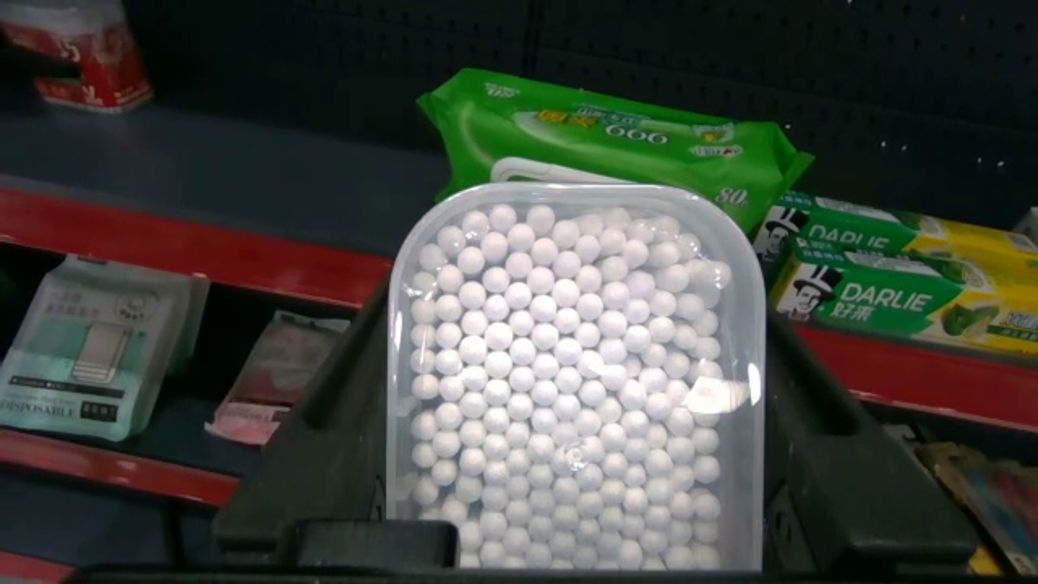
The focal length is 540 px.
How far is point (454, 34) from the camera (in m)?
0.564
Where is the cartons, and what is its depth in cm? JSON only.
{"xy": [909, 284], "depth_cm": 33.2}
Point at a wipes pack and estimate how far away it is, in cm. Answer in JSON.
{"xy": [617, 132], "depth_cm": 29.3}
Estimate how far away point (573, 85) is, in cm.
56.9
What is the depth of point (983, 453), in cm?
77.4
